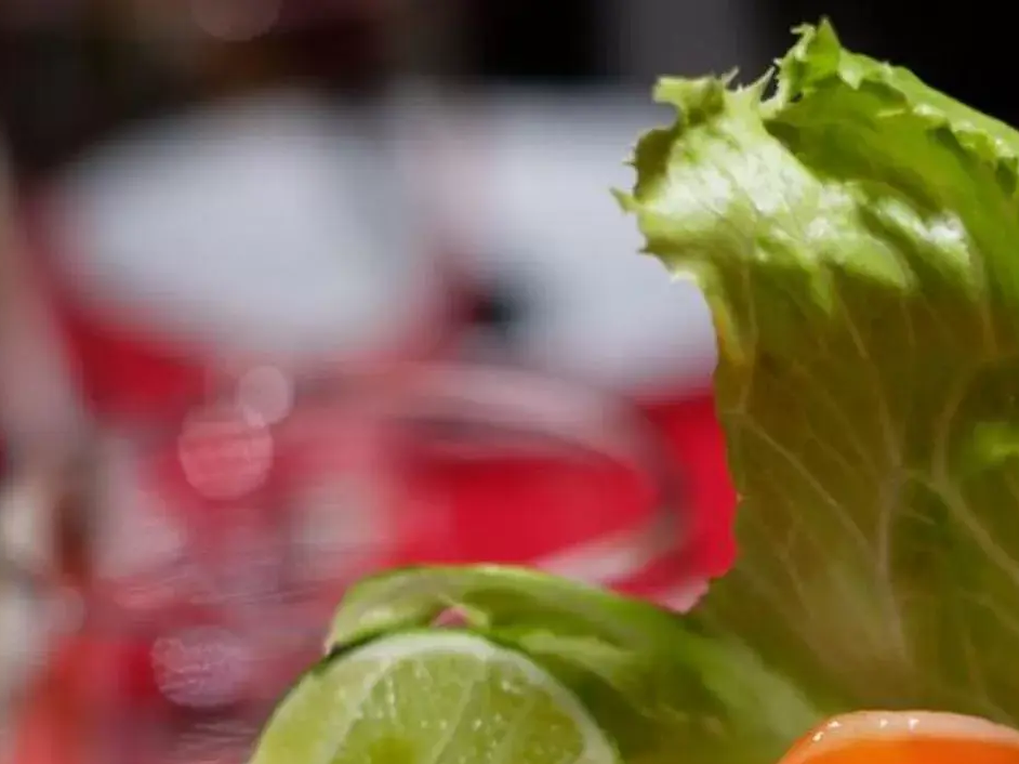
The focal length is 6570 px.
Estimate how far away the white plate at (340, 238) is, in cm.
164.4
